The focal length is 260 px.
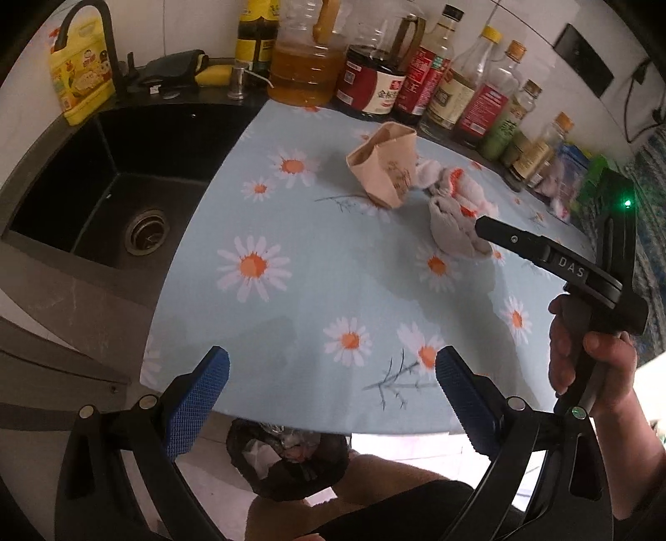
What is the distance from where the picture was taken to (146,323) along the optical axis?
170 millimetres

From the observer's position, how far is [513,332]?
0.814ft

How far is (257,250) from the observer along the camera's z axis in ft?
0.721

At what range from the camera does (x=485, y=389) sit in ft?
0.242

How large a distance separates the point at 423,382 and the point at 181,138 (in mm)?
527

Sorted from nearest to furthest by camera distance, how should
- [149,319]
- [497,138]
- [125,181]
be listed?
[149,319], [497,138], [125,181]

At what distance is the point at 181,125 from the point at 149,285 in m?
0.338

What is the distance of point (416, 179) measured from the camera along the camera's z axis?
29.1 cm

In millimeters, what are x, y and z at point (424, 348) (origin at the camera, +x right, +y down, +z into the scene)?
(81, 63, 215)

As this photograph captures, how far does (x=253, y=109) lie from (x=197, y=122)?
110mm

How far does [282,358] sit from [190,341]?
2.92 inches

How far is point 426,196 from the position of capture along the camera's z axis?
305mm

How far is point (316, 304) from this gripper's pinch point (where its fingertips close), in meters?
0.084

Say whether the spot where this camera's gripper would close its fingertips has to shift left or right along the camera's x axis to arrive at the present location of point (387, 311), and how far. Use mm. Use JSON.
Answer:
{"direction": "right", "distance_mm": 47}

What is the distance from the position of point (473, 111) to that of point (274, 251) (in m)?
0.421

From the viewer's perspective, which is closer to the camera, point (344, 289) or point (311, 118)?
point (344, 289)

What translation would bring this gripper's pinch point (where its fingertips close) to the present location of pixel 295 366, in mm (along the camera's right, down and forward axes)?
(-29, 33, 56)

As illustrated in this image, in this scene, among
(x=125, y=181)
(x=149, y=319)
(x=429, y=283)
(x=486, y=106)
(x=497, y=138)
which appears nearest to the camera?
(x=149, y=319)

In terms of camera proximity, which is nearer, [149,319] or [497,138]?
[149,319]

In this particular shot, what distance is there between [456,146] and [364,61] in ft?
0.769

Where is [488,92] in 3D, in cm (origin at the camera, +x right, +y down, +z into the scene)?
(26.1, -31.5, 29.2)

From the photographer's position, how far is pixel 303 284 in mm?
216

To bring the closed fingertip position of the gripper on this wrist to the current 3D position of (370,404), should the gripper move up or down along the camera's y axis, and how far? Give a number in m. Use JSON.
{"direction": "down", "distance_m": 0.065}

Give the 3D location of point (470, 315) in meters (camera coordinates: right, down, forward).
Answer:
(0.143, 0.039, 0.242)

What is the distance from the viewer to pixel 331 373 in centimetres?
19.0

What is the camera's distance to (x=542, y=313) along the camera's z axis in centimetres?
27.5
